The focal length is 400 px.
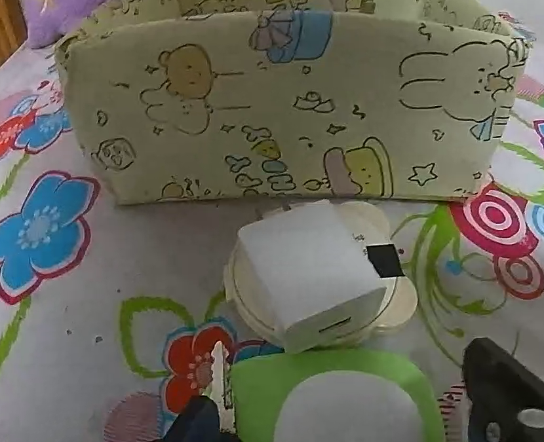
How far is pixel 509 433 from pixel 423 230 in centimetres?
14.3

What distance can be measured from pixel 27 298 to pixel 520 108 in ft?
1.194

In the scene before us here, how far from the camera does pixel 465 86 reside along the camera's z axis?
5.70 inches

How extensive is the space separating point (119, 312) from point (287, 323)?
8.8cm

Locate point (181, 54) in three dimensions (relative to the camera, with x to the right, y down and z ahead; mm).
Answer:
(-35, -63, 140)

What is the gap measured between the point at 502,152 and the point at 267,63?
177mm

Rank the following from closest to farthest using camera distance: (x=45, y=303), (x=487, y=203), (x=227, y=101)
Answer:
(x=227, y=101) < (x=45, y=303) < (x=487, y=203)

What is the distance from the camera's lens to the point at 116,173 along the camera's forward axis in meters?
0.190

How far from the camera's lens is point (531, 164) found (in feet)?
0.743

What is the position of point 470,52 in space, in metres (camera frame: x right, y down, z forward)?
(0.072, -0.069, 0.133)

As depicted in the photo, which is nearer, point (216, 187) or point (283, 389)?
point (283, 389)

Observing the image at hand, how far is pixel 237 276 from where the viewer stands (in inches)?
6.64

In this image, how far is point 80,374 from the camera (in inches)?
6.01

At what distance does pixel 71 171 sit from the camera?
24.4 centimetres

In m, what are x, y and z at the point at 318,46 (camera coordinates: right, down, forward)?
(0.015, -0.065, 0.138)

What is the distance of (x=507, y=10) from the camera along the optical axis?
52.9cm

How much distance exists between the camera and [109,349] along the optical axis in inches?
6.29

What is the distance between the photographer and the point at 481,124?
159 mm

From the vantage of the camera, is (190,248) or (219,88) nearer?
(219,88)

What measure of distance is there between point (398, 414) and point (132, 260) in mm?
141

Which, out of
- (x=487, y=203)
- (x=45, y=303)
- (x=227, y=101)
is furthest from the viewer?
(x=487, y=203)

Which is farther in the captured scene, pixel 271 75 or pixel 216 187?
pixel 216 187

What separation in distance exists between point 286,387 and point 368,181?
0.339 ft
